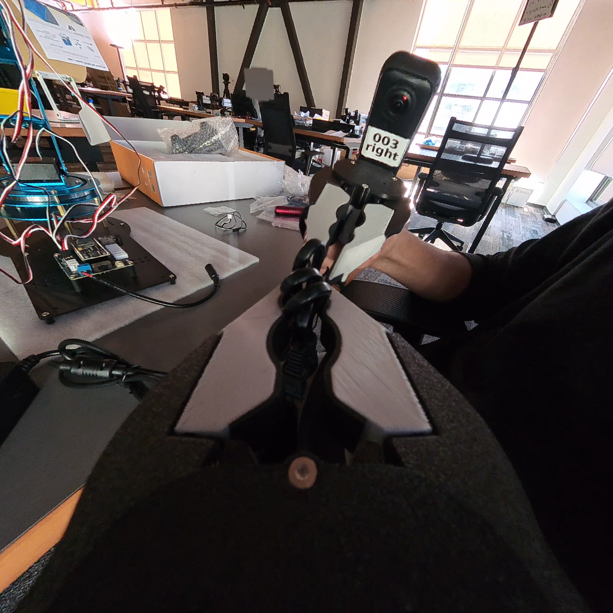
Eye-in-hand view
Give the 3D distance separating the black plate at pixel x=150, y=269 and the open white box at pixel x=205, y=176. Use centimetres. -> about 34 centimeters
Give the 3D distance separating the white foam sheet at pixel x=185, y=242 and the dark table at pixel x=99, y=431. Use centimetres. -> about 31 centimeters
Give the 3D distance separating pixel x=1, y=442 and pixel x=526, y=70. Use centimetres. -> about 694 centimeters
